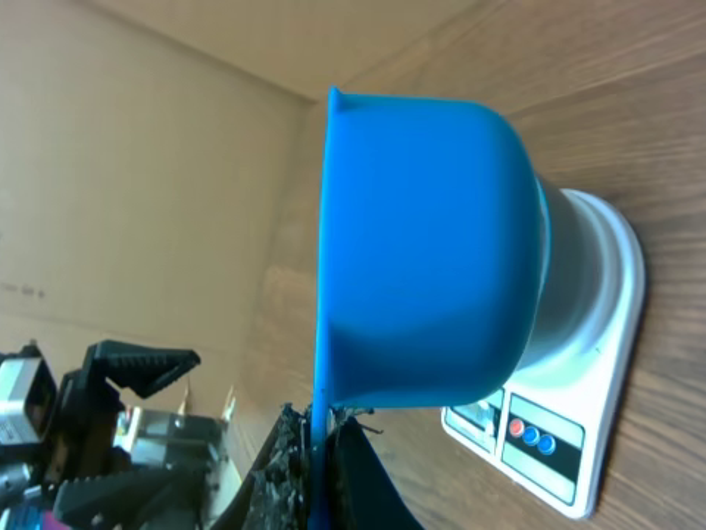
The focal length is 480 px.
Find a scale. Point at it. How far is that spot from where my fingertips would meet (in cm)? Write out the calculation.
Where the fingertips would meet: at (328, 437), depth ≈ 9.5 cm
Scale: at (537, 427), depth ≈ 34.0 cm
Ahead = object depth - fingertip depth = 34.0 - 9.5 = 24.5 cm
Right of the fingertips ≈ 14.9 cm
Down from the fingertips ≈ 8.3 cm
Total distance = √(ahead² + right² + down²) = √(24.5² + 14.9² + 8.3²) = 29.9 cm
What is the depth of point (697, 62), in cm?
32.1
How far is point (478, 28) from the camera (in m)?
0.56
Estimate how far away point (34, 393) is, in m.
0.30
